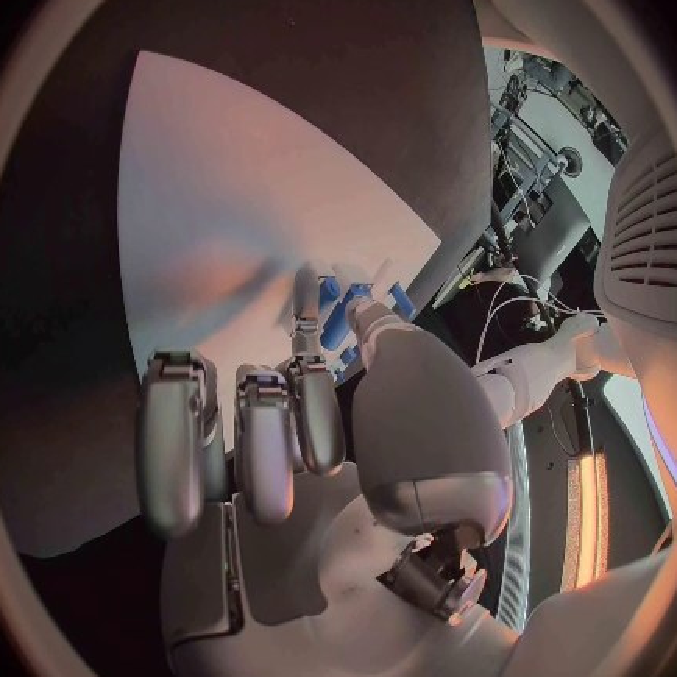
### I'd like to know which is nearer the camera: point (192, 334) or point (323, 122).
Point (323, 122)

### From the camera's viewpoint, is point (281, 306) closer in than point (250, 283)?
Nope

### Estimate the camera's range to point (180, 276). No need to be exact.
Around 8 centimetres

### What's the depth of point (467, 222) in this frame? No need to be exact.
Around 35 centimetres

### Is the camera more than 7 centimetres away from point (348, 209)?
Yep

